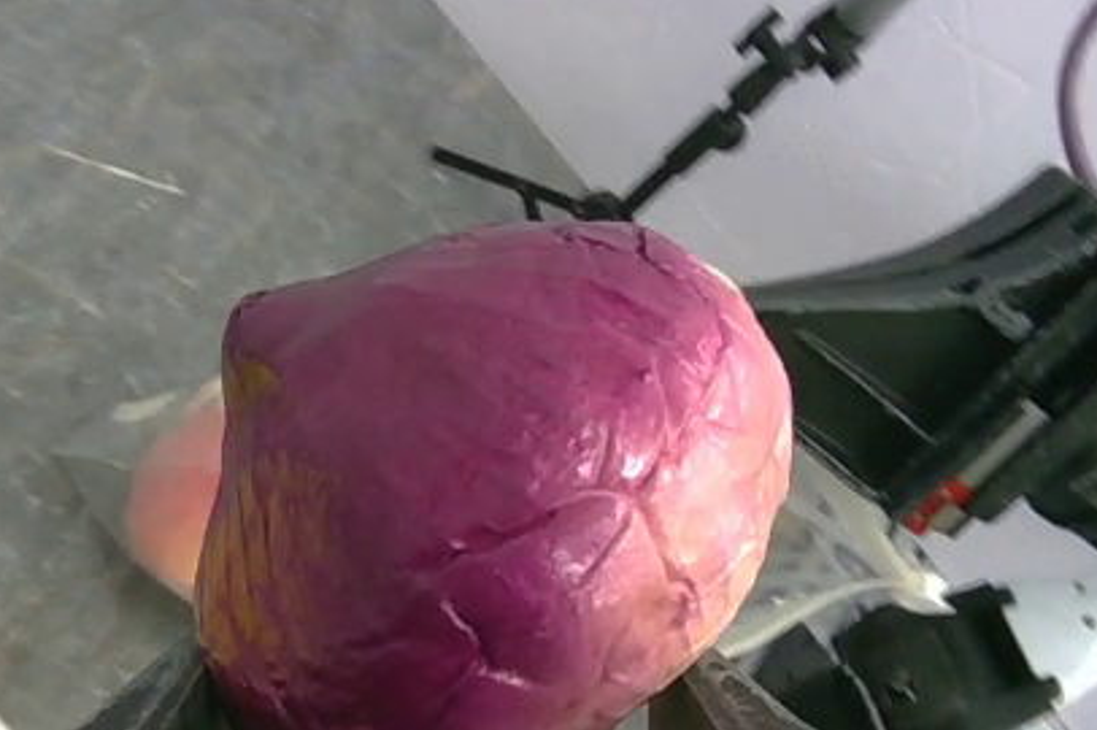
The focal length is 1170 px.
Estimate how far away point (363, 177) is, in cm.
67.7
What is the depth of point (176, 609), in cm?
45.7
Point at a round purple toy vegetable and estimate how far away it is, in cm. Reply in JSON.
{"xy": [506, 398], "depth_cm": 10.5}
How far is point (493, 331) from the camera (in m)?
0.109
